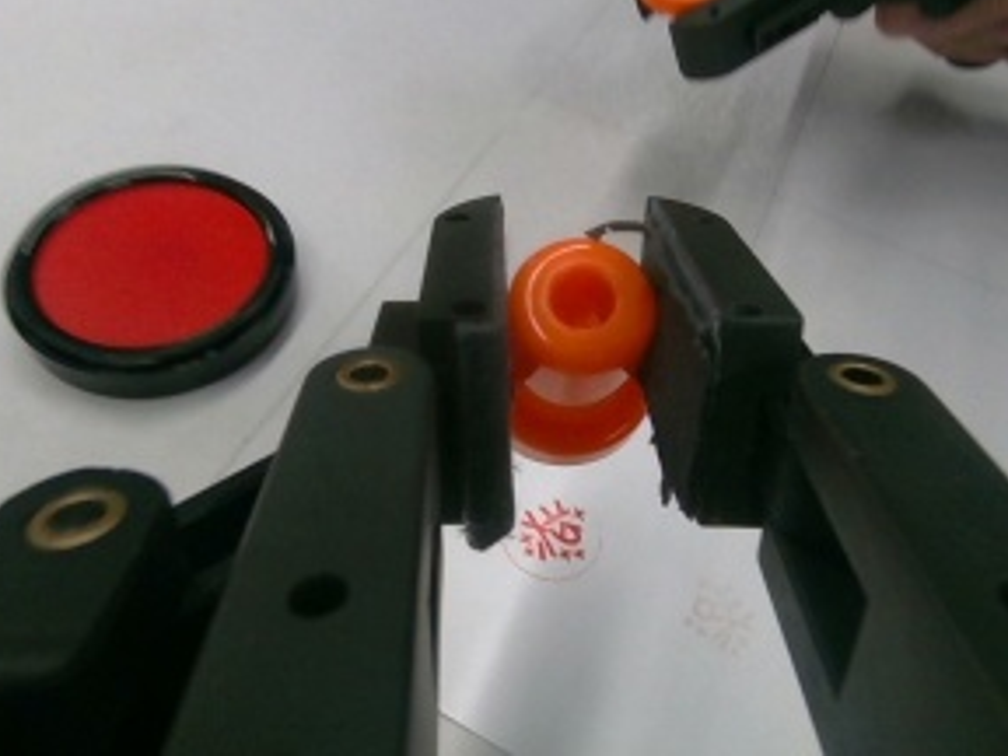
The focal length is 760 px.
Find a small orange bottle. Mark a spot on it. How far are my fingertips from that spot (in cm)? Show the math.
Where the fingertips would meet: pixel (555, 303), depth ≈ 10.8 cm
Small orange bottle: pixel (579, 288), depth ≈ 10.4 cm
Forward = object depth − fingertip depth = 10.4 − 10.8 = -0.4 cm
Right of the fingertips ≈ 0.3 cm
Down from the fingertips ≈ -0.2 cm
Distance = √(forward² + right² + down²) = √((-0.4)² + 0.3² + (-0.2)²) = 0.5 cm
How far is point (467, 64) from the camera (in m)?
0.280
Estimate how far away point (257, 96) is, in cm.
25.3
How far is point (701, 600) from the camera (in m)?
0.172
